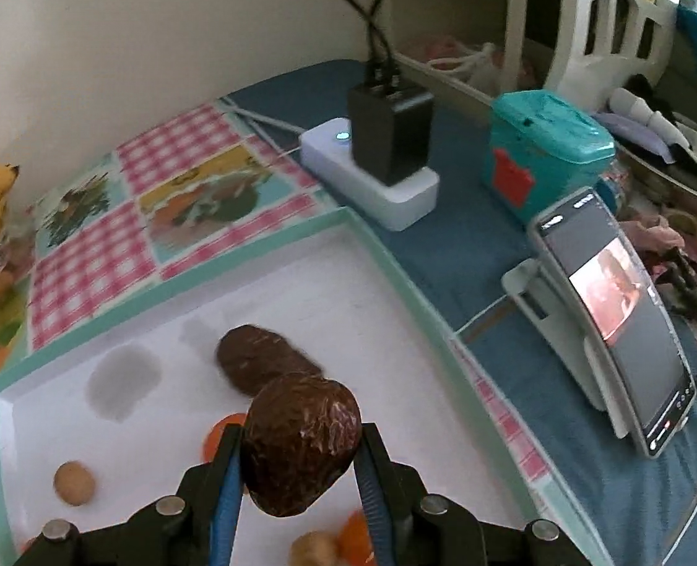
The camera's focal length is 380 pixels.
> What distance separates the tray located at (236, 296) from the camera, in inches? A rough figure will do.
9
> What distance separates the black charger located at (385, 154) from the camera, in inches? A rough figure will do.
9
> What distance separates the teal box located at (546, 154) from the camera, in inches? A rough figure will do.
8
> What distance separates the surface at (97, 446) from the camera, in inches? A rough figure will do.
7
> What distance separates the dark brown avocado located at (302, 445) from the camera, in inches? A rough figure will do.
4
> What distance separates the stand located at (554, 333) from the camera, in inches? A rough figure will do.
8
